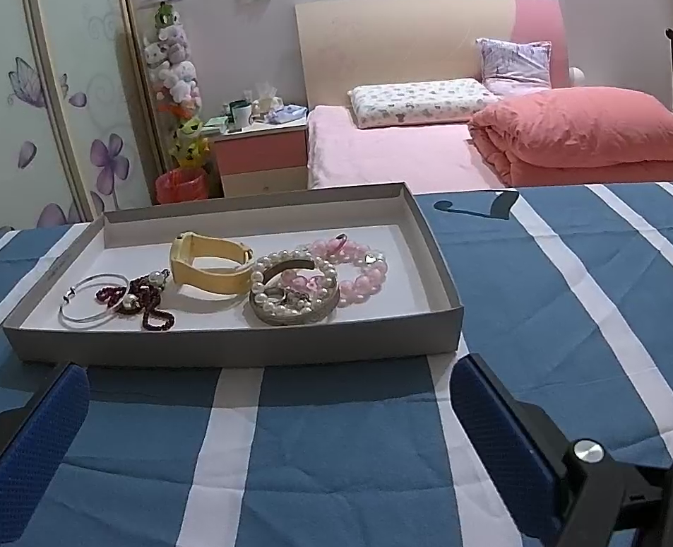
Identify whichever of the surface at x=100, y=268 and the surface at x=494, y=456 lies farther from the camera.
Answer:
The surface at x=100, y=268
Determine whether the surface at x=401, y=504 is positioned at a distance of less than 8 centimeters from the camera. True or false?
Answer:
False
The surface at x=436, y=245 and the surface at x=281, y=15: which of them is farther from the lens?
Answer:
The surface at x=281, y=15
Is the surface at x=174, y=124 in front of the surface at x=440, y=301, as seen from the camera? True or false?
Answer:
False
What's the straight distance from the surface at x=281, y=15 over to the surface at x=401, y=504?
Answer:
226.9 centimeters
